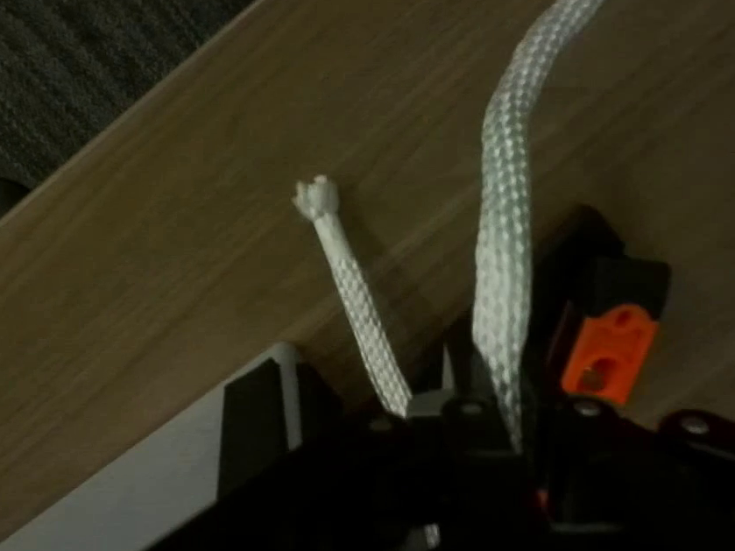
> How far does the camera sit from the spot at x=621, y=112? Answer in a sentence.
The spot at x=621, y=112 lies at roughly 30.1 centimetres from the camera.
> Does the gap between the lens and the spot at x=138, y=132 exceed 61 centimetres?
No
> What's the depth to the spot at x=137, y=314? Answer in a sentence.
The estimated depth of the spot at x=137, y=314 from the camera is 29.6 centimetres.
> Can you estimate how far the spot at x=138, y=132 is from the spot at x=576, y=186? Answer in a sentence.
A string stretched from the spot at x=576, y=186 to the spot at x=138, y=132 would measure 20.0 centimetres.
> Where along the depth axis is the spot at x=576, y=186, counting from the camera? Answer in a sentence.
The range from the camera to the spot at x=576, y=186 is 31.0 centimetres.
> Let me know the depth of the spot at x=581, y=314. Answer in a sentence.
The z-distance from the camera to the spot at x=581, y=314 is 29.1 centimetres.
